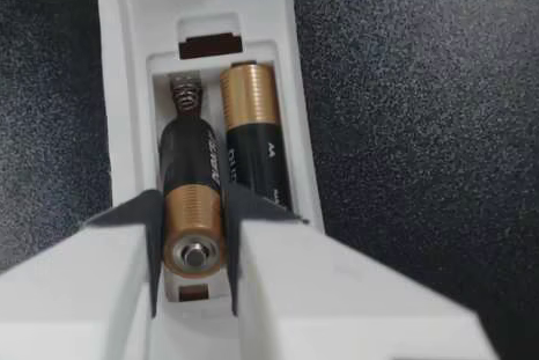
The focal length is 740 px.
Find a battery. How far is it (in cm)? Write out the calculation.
Position in the image: (256, 149)
Edges: (227, 141), (281, 134)
Size in pixels = √((281 - 227)² + (141 - 134)²) = 54 px
Physical size ≈ 1.3 cm
Distance from the camera = focal length · physical size / size in pixels = 740 · 1.3 / 54 = 17.8 cm
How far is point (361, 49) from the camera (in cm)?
20.3
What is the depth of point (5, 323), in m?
0.07
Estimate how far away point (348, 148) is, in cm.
19.6
